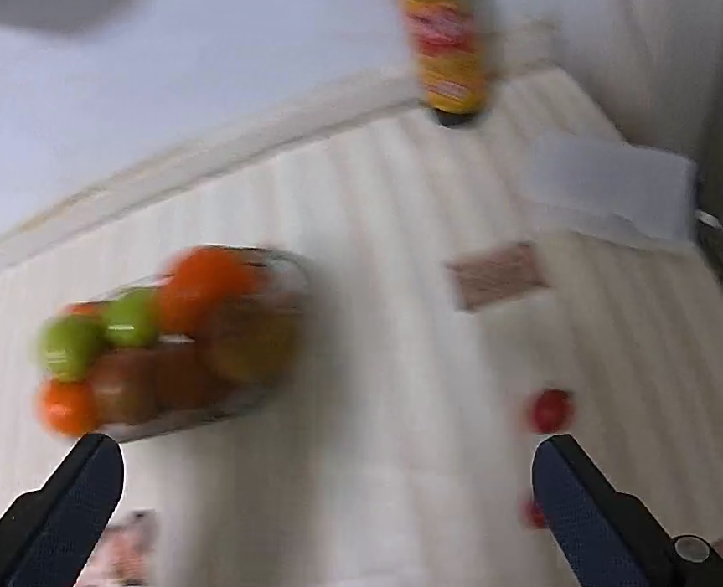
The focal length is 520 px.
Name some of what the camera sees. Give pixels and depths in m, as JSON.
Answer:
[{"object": "dish", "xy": [245, 407], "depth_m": 0.381}]

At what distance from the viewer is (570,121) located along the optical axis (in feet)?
1.51

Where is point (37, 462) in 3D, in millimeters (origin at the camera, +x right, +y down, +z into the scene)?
(-319, 170, 421)

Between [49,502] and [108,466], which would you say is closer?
[49,502]

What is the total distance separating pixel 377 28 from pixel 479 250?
0.774ft

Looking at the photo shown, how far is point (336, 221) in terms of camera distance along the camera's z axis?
47.0 centimetres

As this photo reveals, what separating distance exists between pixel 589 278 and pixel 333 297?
20.9cm

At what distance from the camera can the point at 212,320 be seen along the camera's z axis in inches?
14.19

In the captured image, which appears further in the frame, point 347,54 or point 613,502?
point 347,54

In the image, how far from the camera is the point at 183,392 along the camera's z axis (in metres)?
0.36

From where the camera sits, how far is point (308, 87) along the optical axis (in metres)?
0.50

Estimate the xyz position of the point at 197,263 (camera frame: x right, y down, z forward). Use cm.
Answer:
(-12.5, -2.3, 38.2)

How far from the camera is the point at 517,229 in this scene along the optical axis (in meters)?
0.42

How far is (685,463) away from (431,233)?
27.5 centimetres

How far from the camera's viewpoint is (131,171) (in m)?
0.53

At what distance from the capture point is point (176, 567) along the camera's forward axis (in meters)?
0.34

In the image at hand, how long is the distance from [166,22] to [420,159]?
0.888ft

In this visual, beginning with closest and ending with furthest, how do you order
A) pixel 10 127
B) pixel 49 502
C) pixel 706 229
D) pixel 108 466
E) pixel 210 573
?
pixel 49 502 → pixel 108 466 → pixel 210 573 → pixel 706 229 → pixel 10 127
